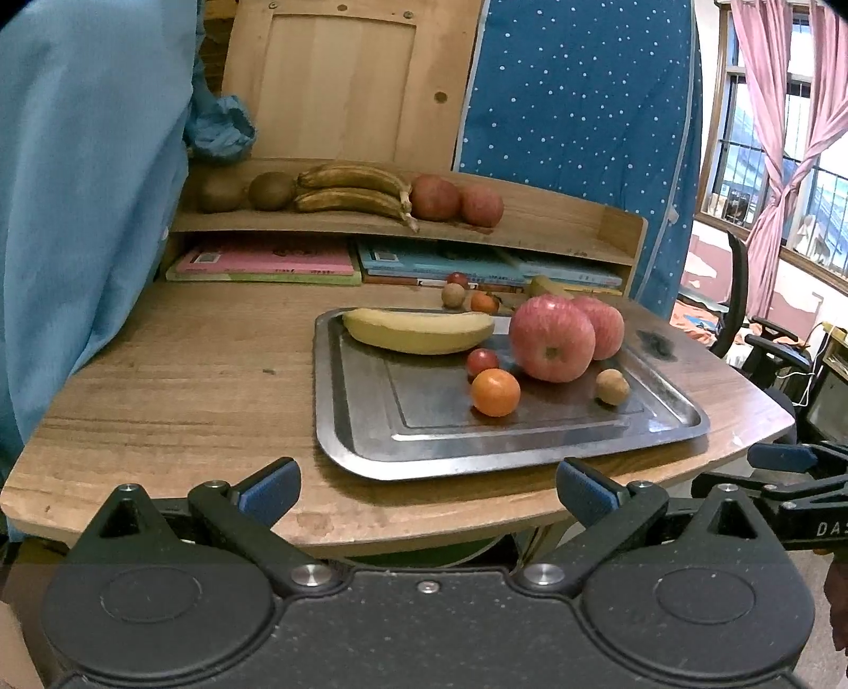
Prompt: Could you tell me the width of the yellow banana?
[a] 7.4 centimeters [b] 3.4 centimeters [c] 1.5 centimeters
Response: b

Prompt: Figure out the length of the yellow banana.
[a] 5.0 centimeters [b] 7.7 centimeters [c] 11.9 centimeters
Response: c

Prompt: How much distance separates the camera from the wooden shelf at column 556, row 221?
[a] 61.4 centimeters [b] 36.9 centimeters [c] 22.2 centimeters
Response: a

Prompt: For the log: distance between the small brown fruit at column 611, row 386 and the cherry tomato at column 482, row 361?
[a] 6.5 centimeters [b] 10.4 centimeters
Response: b

